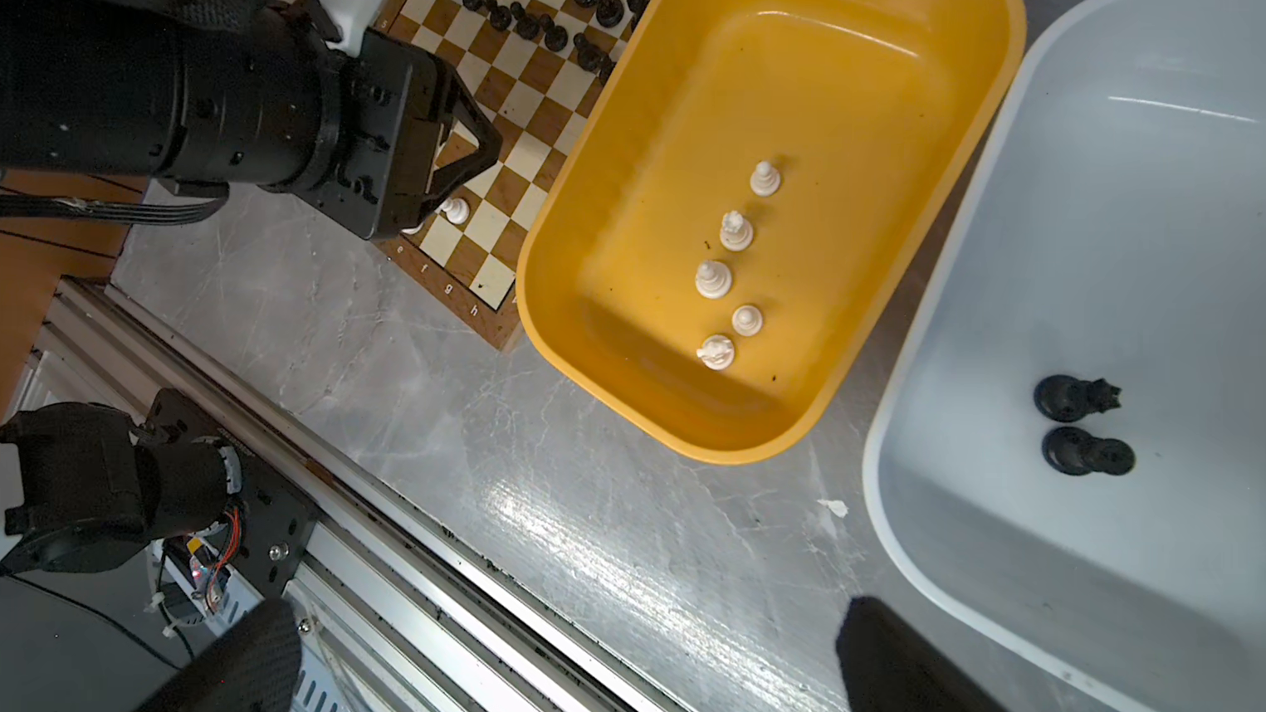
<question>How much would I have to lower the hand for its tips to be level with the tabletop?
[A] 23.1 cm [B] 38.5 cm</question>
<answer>A</answer>
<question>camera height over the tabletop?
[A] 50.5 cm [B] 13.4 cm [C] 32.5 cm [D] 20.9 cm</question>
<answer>C</answer>
